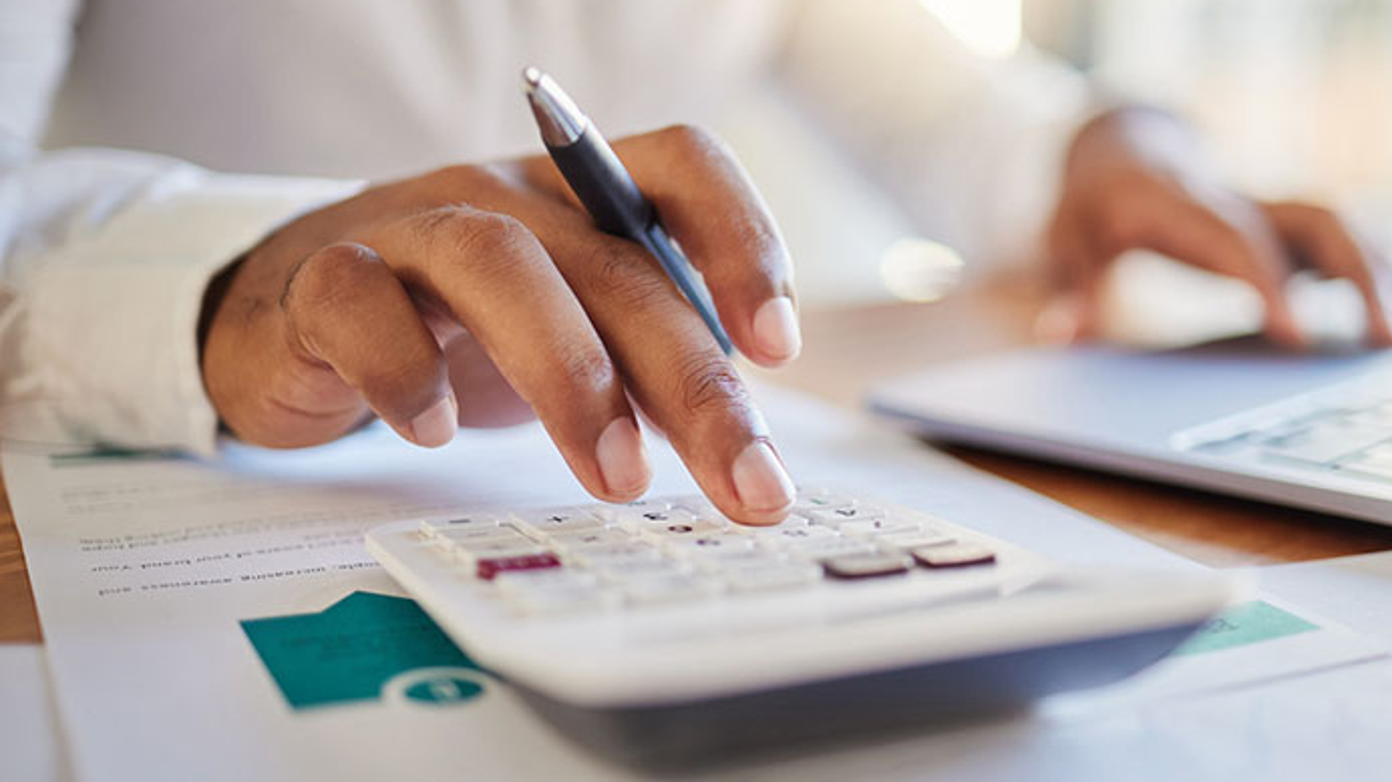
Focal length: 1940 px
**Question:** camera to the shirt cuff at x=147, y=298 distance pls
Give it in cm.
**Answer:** Looks like 49.3 centimeters.

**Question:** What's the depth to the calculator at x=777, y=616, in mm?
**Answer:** About 321 millimeters from the camera.

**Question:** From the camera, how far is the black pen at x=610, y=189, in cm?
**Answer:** 44.1 centimeters or so.

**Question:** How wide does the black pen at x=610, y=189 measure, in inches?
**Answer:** 0.5 inches wide.

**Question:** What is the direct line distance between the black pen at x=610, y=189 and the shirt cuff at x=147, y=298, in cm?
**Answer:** roughly 13.6 centimeters

